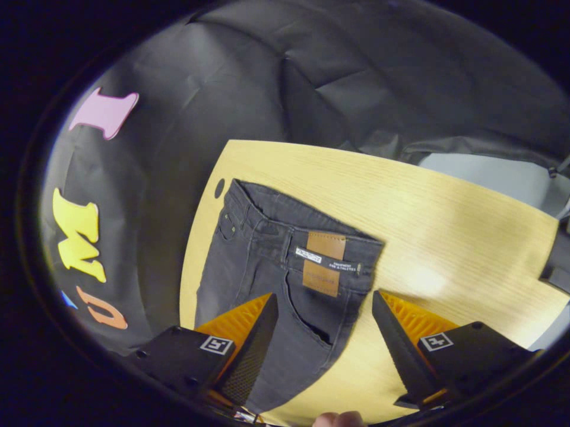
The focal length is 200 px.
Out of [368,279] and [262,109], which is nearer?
[368,279]

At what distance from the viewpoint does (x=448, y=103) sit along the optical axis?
14.98 inches

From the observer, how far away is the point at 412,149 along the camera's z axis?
73.5 cm

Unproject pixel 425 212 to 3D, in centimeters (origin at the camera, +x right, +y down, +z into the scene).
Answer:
(9.4, -0.2, 10.3)

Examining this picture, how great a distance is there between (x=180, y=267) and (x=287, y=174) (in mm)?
608

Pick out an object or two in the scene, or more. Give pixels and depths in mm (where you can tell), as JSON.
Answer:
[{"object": "black cloth wall", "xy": [357, 77], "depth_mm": 475}, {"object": "waist", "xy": [298, 228]}, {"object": "dark stand", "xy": [566, 261]}]

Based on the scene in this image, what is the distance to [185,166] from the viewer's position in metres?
0.518

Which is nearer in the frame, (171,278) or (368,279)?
(368,279)

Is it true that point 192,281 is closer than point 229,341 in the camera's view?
No

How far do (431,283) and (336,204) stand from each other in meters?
0.108

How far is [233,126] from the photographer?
54.0 cm

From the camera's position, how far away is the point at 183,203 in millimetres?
553

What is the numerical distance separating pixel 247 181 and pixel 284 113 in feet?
1.401

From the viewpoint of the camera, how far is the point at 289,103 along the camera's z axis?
573 mm

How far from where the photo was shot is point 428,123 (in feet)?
1.787

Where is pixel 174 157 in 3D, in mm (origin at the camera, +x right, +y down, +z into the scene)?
(-343, -188, 483)

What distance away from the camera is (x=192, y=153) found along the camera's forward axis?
20.19 inches

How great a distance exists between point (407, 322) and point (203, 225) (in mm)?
499
